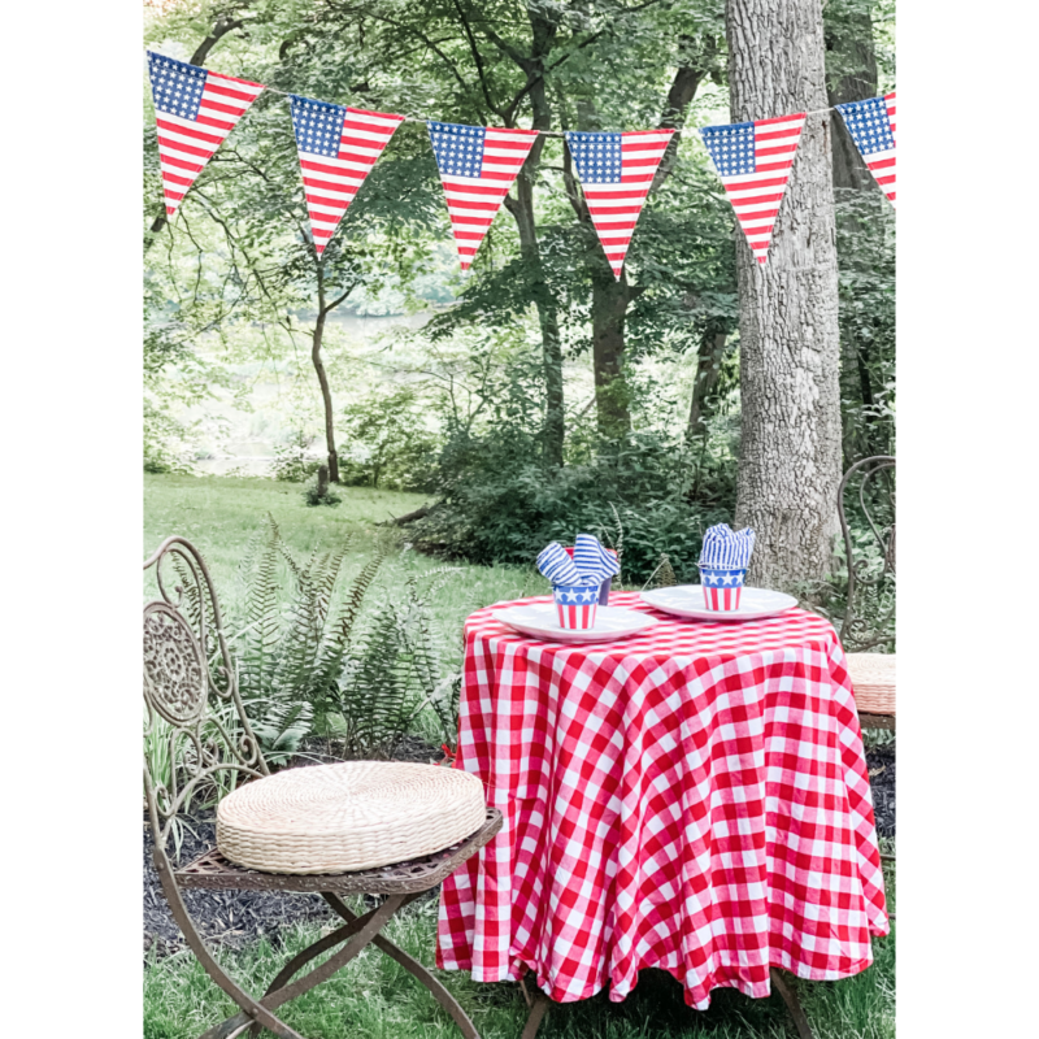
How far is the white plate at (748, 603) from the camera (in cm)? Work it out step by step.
Endpoints: (642, 600), (797, 605)
Actual size ~ 33.8 cm
Size in pixels = sqrt((797 - 642)**2 + (605 - 600)**2) = 155 px
Focal length ~ 1050 px
Depth = focal length * actual size / size in pixels = 1050 * 33.8 / 155 = 229.0 cm
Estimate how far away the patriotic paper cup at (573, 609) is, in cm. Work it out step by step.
Endpoints: (553, 596), (598, 596)
Actual size ~ 8.8 cm
Size in pixels = 598 - 553 = 45 px
Depth = focal length * actual size / size in pixels = 1050 * 8.8 / 45 = 205.3 cm
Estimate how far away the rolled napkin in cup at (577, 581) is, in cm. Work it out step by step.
Endpoints: (579, 534), (578, 629)
Actual size ~ 18.6 cm
Size in pixels = sqrt((579 - 578)**2 + (629 - 534)**2) = 95 px
Depth = focal length * actual size / size in pixels = 1050 * 18.6 / 95 = 205.6 cm
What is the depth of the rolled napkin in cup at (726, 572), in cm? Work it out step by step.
Endpoints: (727, 525), (710, 610)
Actual size ~ 18.3 cm
Size in pixels = sqrt((727 - 710)**2 + (610 - 525)**2) = 87 px
Depth = focal length * actual size / size in pixels = 1050 * 18.3 / 87 = 220.9 cm
